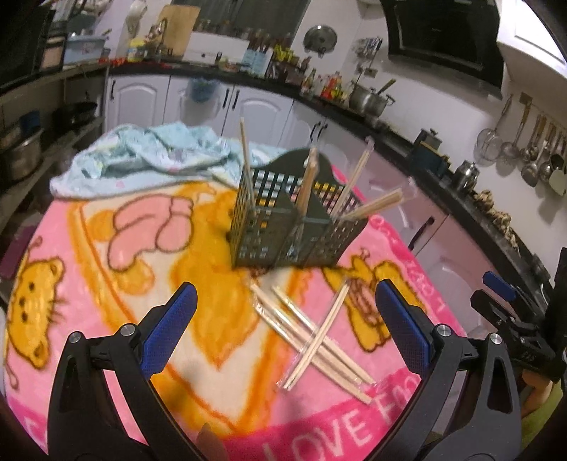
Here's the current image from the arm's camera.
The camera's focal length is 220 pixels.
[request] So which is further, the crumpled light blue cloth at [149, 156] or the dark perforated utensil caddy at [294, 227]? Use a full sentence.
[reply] From the camera's viewpoint, the farther of the crumpled light blue cloth at [149, 156] and the dark perforated utensil caddy at [294, 227] is the crumpled light blue cloth.
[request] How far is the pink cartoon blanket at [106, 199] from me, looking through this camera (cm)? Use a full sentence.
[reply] Along the camera's viewing axis, the pink cartoon blanket at [106, 199] is 29.0 centimeters out.
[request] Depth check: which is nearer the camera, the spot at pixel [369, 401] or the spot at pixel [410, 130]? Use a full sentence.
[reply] Of the spot at pixel [369, 401] and the spot at pixel [410, 130], nearest the camera position is the spot at pixel [369, 401].
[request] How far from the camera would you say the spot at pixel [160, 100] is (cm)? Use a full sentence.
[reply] Along the camera's viewing axis, the spot at pixel [160, 100] is 101.1 centimeters out.
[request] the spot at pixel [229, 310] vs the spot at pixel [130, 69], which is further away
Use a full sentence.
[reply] Between the spot at pixel [229, 310] and the spot at pixel [130, 69], the object deeper in the scene is the spot at pixel [130, 69].
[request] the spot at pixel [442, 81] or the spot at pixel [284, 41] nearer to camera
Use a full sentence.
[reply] For the spot at pixel [442, 81] versus the spot at pixel [284, 41], closer to the camera is the spot at pixel [442, 81].
